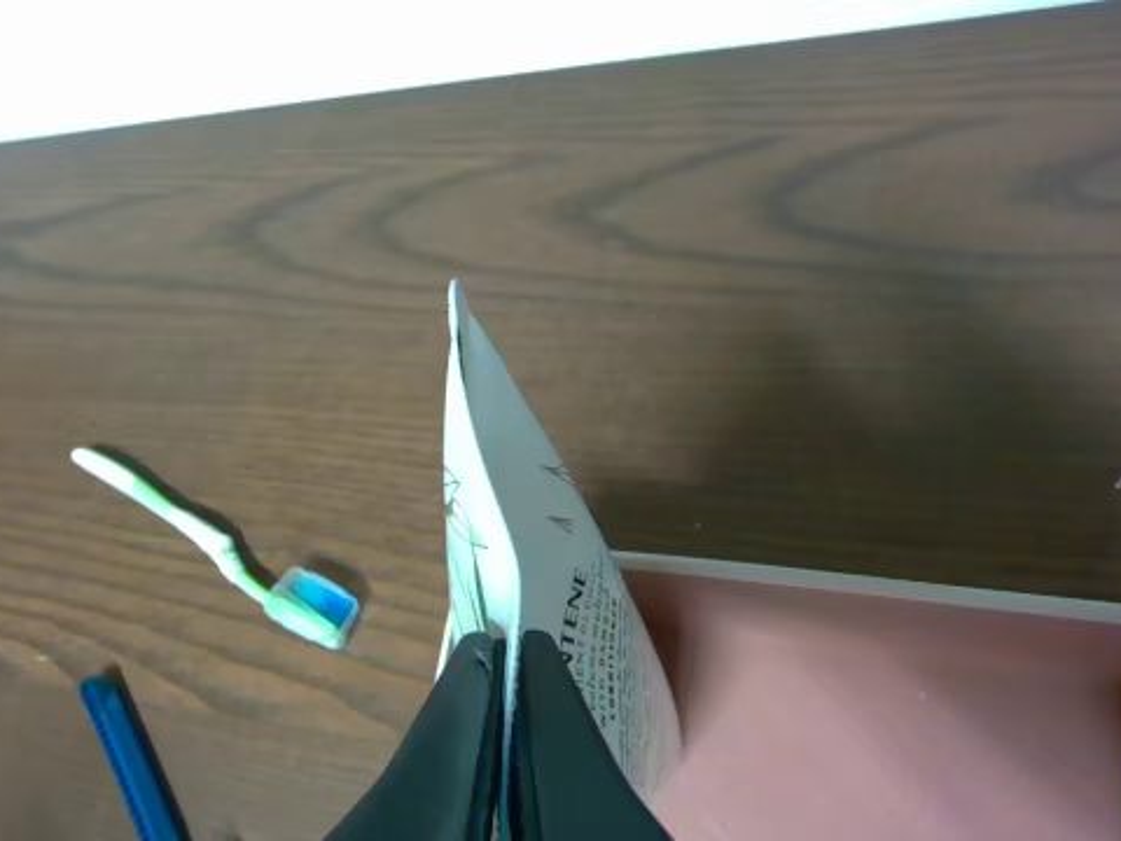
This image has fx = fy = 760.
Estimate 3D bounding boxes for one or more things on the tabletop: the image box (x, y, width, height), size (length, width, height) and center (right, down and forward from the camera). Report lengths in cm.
green toothbrush: [70, 449, 290, 200]; [12.1, 2.4, 1.5]; [-13.6, 6.1, 32.1] cm

